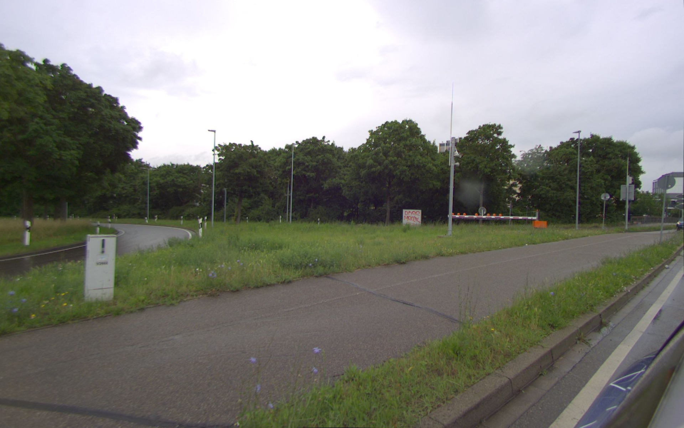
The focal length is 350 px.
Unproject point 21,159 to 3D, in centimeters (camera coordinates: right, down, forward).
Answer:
(-1939, -297, 2172)

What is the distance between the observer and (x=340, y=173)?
49954 mm

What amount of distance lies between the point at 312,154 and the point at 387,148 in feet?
44.6

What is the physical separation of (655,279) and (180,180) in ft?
240

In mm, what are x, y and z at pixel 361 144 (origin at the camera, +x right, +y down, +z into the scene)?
(2953, -7845, 44327)

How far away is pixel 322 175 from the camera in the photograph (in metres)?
55.5

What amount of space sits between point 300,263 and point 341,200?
50.8 meters

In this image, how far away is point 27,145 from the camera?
23.9m

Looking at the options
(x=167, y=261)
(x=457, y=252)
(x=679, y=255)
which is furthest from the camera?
(x=679, y=255)

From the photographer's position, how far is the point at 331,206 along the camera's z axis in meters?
52.3

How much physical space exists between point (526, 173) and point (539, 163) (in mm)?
3938

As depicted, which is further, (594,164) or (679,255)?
(594,164)

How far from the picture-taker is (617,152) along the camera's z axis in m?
47.7

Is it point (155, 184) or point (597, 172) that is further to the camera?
point (155, 184)

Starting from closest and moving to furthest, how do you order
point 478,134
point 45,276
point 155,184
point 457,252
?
point 45,276
point 457,252
point 478,134
point 155,184

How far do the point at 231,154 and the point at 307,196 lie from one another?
1673 centimetres

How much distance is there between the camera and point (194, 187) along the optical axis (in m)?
76.8

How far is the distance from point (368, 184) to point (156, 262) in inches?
1674

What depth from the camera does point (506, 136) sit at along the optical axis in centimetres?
3940

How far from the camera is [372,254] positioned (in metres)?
9.38

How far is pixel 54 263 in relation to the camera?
12.2 meters

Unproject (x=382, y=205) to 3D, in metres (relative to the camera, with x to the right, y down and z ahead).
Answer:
(7.81, -0.75, 61.99)

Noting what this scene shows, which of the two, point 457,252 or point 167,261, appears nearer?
point 167,261
